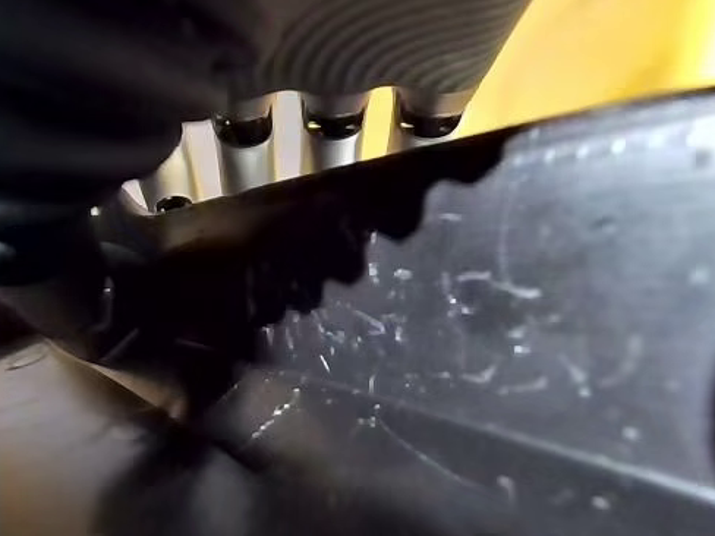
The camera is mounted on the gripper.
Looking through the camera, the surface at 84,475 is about 6.7 centimetres away.
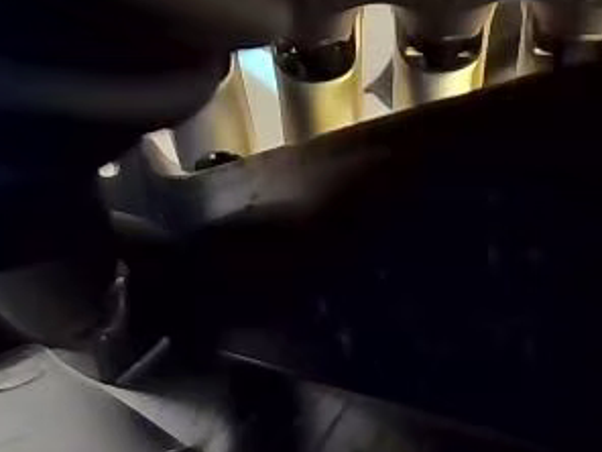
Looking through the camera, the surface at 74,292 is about 10.0 centimetres away.
